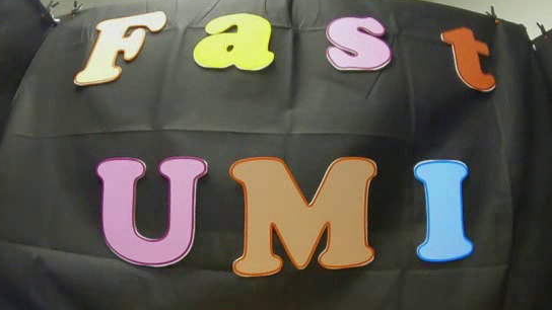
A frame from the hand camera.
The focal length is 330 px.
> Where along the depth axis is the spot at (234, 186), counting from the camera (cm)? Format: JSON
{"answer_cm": 76.0}
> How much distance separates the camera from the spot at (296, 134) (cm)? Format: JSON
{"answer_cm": 79.5}
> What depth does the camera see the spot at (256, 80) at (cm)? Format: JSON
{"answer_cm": 84.9}
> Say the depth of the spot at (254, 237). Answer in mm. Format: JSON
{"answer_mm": 724}
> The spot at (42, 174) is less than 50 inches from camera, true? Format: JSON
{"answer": true}
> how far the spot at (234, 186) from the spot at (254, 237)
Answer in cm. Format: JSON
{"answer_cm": 14.5}
